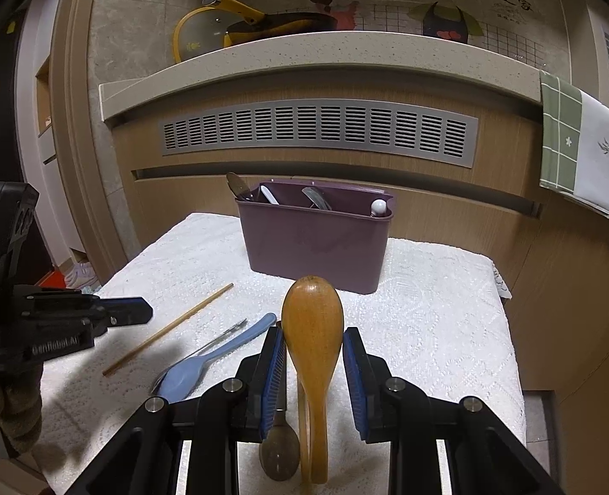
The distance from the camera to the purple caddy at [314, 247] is 304mm.
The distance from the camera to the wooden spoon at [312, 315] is 116mm.
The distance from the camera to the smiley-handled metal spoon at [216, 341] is 259mm.
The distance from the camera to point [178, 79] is 373mm.
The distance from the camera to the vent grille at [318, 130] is 382mm.
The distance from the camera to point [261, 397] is 73mm.
